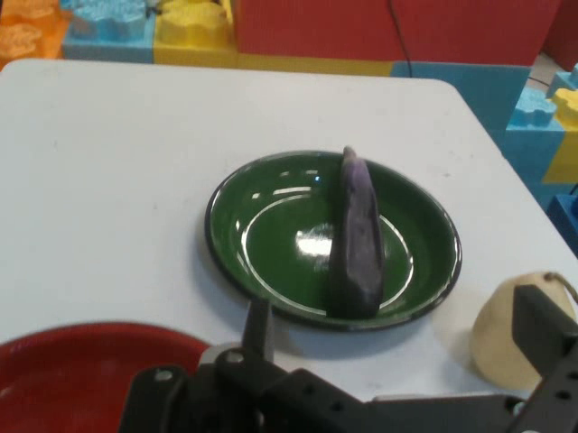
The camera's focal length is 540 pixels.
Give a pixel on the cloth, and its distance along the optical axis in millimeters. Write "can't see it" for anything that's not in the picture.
can't see it

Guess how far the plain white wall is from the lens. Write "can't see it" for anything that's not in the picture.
can't see it

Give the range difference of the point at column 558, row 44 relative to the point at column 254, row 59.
1561 mm

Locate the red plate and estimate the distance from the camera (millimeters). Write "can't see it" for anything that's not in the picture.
column 82, row 370, 361 mm

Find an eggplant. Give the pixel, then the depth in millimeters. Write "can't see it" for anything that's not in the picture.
column 358, row 234, 464 mm

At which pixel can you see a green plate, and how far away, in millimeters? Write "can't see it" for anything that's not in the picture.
column 253, row 216, 511 mm

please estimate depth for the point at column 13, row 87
639 mm

